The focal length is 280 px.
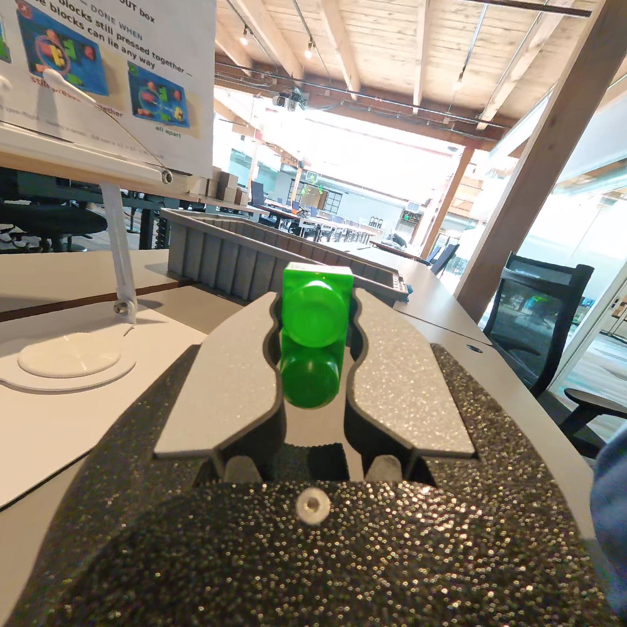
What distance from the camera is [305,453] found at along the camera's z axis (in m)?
0.21

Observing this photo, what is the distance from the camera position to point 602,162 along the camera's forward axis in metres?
3.06

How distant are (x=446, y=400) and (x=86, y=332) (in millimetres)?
311

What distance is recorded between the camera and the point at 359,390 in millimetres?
76

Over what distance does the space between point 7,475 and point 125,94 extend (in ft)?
0.89

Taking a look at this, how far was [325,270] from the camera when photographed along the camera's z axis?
0.13m

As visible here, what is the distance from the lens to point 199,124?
277 mm

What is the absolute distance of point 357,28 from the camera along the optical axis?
3959 mm

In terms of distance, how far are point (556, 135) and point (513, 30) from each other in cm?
317.9

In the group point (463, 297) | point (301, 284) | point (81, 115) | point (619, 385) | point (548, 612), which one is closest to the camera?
point (548, 612)

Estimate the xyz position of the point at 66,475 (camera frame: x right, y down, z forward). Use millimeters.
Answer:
(-135, 90, 152)

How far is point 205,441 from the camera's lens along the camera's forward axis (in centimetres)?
6.3

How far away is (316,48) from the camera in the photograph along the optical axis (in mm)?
4606

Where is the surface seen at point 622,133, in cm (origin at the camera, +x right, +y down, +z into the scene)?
(323.2, -186.6, 290.6)

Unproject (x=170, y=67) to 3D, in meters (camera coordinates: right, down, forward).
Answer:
(-0.123, -0.211, 0.246)

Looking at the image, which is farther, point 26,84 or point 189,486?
point 26,84

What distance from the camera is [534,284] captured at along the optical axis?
98.2 centimetres

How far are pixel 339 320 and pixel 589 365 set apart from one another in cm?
532.7

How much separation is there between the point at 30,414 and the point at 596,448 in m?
1.40

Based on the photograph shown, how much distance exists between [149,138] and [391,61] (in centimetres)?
579.1

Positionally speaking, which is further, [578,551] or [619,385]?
[619,385]

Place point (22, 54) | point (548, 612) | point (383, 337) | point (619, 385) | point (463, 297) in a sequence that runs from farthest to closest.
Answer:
1. point (619, 385)
2. point (463, 297)
3. point (22, 54)
4. point (383, 337)
5. point (548, 612)

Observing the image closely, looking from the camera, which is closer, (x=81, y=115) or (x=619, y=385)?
(x=81, y=115)
